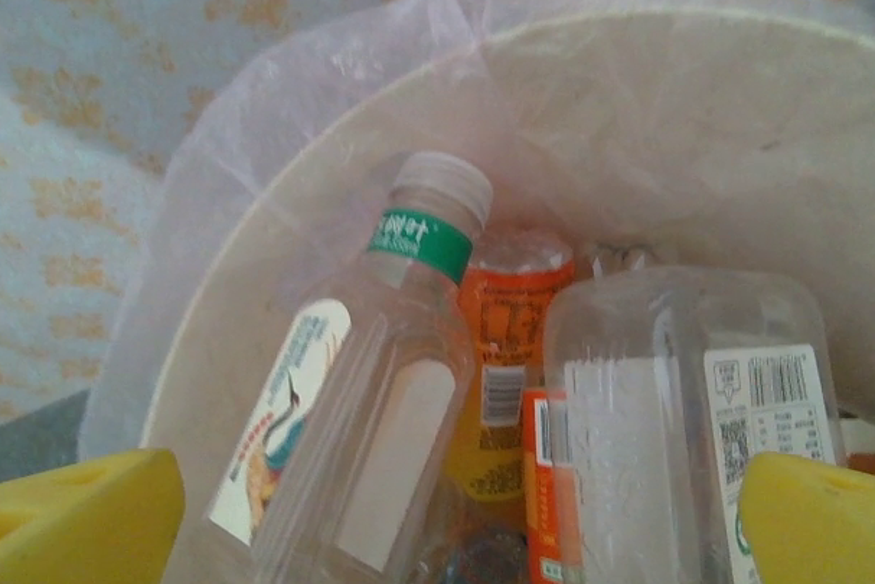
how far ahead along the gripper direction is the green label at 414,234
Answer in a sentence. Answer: In the pointing direction, the distance still to close between the jaws and the green label at 414,234 is 4.8 in.
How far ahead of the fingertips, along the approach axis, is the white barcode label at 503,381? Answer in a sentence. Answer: For the fingertips to be even with the white barcode label at 503,381, the arm must advance 5.3 in.
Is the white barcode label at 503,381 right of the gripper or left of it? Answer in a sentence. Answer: To bring the tool in line with the white barcode label at 503,381, nudge it right.
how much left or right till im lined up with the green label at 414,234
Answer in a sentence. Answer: The lateral move that lines the hand up with the green label at 414,234 is 0.7 in to the left.
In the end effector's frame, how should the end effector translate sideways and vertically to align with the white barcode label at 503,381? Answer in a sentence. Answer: In gripper coordinates, pointing the fingers straight at the white barcode label at 503,381 calls for a shift of 0.8 in to the right and 3.3 in down.
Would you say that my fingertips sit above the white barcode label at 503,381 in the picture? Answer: No.
